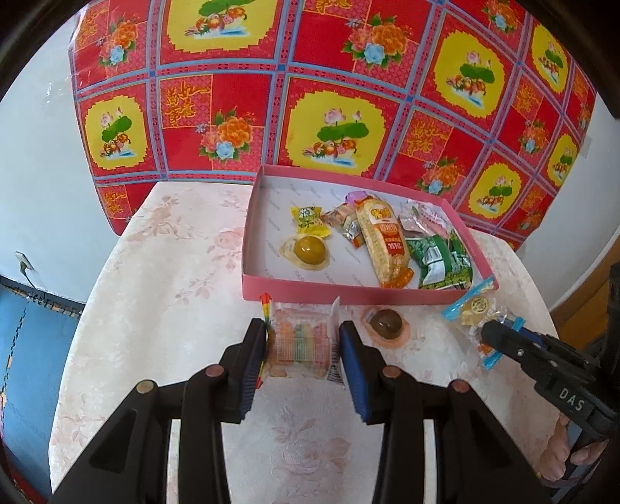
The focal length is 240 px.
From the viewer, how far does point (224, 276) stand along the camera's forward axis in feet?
0.644

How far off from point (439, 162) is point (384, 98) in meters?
0.123

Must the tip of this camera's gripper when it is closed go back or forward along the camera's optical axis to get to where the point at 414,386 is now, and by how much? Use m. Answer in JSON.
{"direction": "back", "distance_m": 0.064}

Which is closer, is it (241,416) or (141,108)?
(241,416)

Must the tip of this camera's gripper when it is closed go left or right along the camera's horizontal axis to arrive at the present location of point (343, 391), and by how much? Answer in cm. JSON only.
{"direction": "right", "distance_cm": 3.1}

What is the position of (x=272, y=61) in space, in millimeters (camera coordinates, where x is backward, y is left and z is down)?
(-178, 29, -209)

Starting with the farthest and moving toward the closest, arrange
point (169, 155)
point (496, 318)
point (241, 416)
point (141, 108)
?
point (169, 155) → point (141, 108) → point (496, 318) → point (241, 416)

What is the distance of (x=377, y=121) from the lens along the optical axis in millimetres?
232

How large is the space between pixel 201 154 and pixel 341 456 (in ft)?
1.106

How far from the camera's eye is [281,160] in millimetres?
274

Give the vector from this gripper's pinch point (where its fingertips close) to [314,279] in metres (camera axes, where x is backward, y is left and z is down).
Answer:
(-0.078, -0.013, -0.020)

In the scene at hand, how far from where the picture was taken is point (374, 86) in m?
0.198

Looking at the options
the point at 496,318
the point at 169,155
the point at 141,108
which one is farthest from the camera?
the point at 169,155

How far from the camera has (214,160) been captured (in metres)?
0.267

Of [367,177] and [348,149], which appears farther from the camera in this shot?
[367,177]

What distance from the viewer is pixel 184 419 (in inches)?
2.01

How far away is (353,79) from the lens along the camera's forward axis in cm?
19.4

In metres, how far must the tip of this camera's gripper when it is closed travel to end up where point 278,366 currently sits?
0.035

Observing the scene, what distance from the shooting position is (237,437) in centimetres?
11.6

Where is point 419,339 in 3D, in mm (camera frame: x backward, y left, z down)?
(-185, -107, 68)

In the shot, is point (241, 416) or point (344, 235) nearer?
point (241, 416)

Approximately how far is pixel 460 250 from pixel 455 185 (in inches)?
5.33

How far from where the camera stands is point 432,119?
22.1 centimetres

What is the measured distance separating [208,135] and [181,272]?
169 mm

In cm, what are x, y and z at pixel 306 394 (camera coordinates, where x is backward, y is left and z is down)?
(-14.4, -0.4, 8.9)

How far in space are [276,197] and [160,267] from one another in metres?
0.158

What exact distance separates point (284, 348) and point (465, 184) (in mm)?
361
